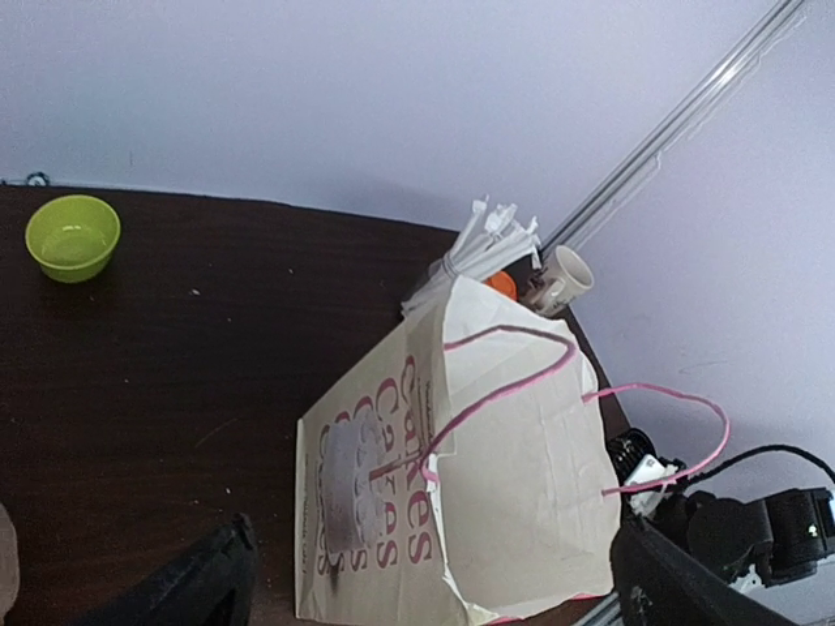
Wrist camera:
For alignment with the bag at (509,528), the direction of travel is right.
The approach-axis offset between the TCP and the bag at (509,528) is 5.6 inches.
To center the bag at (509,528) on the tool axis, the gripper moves 2.1 inches to the right and 6.7 inches down.
